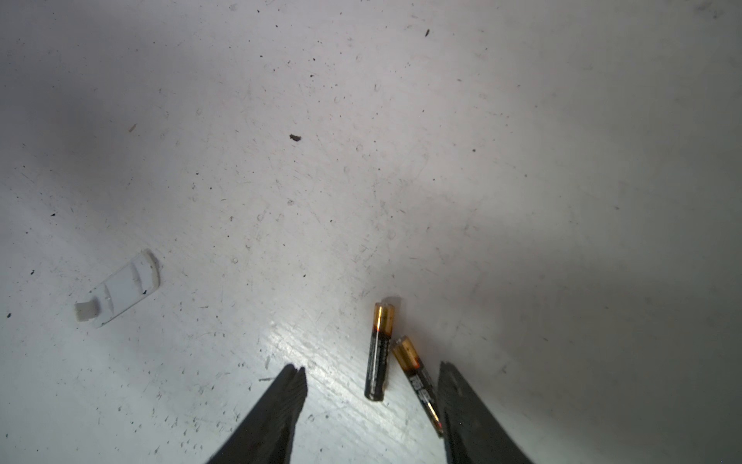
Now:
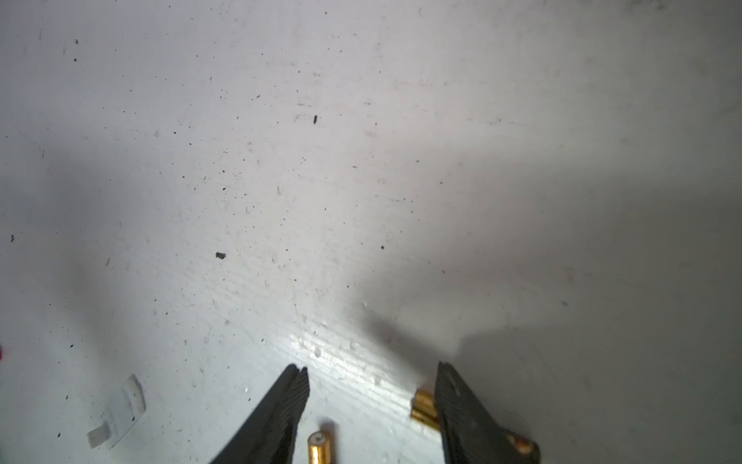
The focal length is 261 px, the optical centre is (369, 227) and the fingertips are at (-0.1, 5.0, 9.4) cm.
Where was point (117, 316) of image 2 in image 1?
[135, 186]
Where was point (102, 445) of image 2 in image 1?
[90, 321]
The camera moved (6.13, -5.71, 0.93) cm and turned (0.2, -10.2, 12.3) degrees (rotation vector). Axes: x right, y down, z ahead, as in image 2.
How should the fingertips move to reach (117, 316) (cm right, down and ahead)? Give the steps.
Same point in image 1: (135, 186)
Lens distortion: small
Without the rotation = (135, 186) rotated by (-0.2, 10.2, -12.3) degrees = (205, 232)
Shift in x = 205 − 117 = 88 px
Pixels from centre = 205 − 369 = -164 px
Depth = (focal length × move right − pixels from centre × move ahead) ÷ shift = (261 × 6.13 − (-164) × 0.93) ÷ 88 = (1599.93 − (-152.52)) ÷ 88 = 1752.45 ÷ 88 = 19.9 cm
Right of the camera ≈ -19.4 cm
Down from the camera ≈ 6.3 cm
From the fingertips = (right, down, depth) − fingertips = (-19.4, 6.3, 19.9) − (-0.1, 5.0, 9.4) = (-19.3, 1.3, 10.5) cm
Between the fingers? no
